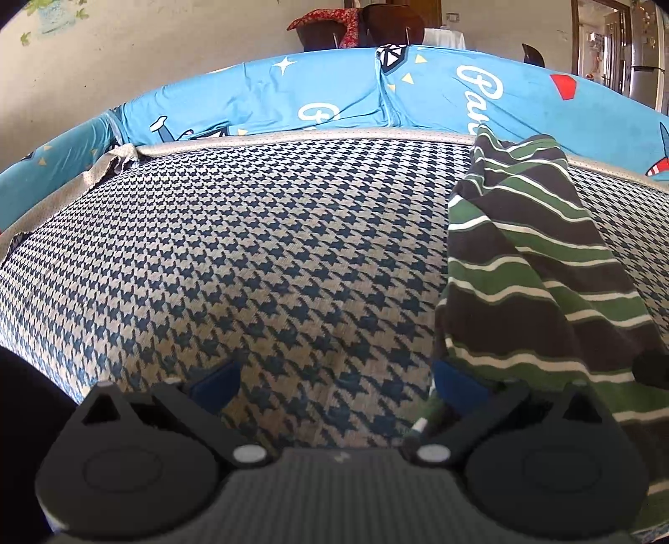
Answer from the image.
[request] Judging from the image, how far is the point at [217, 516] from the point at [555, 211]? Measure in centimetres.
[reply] ~35.2 centimetres.
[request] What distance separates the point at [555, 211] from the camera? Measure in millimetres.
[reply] ~262 millimetres.
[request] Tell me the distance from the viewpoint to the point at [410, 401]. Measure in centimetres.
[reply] ~15.6 centimetres.
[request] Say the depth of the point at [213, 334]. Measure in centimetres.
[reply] ~20.2 centimetres.
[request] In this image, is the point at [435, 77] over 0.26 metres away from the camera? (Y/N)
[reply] Y.
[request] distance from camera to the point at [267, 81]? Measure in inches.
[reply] ~19.7 inches.
